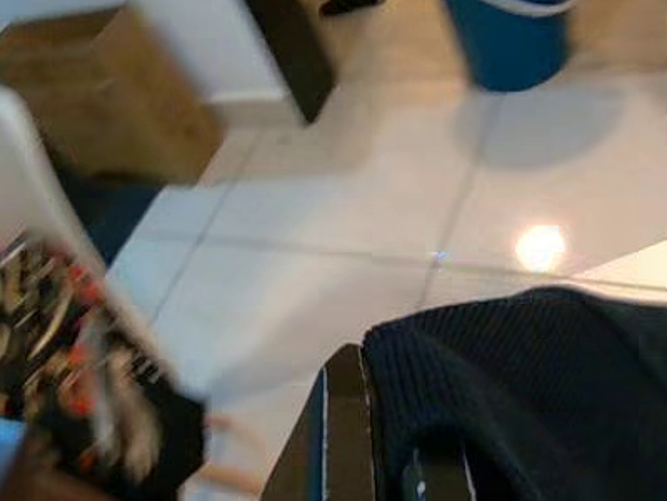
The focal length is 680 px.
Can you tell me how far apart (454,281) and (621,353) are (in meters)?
1.119

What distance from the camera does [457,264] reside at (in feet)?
4.077

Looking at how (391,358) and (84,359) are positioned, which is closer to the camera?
(391,358)

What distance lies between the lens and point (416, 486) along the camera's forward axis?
0.227ft

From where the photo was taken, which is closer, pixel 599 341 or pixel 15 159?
pixel 599 341

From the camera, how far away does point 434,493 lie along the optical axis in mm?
68

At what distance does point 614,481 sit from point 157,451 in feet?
1.849

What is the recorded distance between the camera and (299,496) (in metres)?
0.071

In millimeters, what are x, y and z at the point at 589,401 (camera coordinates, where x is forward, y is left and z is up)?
(107, -40, -24)

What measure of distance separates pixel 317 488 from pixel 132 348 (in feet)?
2.012

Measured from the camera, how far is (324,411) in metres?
0.081

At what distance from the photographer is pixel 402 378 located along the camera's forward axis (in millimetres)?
82

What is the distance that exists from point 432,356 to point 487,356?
22 millimetres

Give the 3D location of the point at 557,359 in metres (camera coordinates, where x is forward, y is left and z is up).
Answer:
(0.105, -0.034, -0.017)

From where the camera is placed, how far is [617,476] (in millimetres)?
108

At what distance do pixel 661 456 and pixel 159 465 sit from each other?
22.02 inches

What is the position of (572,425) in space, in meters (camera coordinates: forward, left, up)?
(0.105, -0.037, -0.027)

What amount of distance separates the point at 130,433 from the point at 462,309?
1.880 ft

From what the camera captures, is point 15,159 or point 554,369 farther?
point 15,159

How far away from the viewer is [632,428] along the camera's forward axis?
114mm

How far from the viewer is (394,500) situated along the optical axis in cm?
7.1
